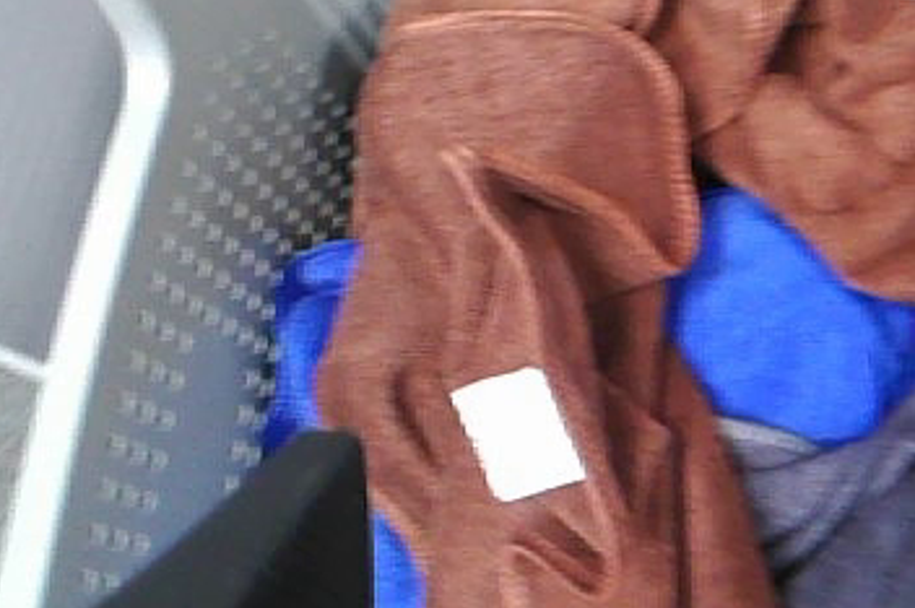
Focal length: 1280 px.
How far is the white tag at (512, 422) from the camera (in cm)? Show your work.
Physical size ≈ 2.8 cm
Edges: (493, 377), (542, 491)
Size in pixels = sqrt((542 - 493)^2 + (491 - 377)^2) = 124 px
Depth = focal length * physical size / size in pixels = 1280 * 2.8 / 124 = 28.9 cm
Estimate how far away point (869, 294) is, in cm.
37.4
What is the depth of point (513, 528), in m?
0.302
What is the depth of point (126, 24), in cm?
31.0
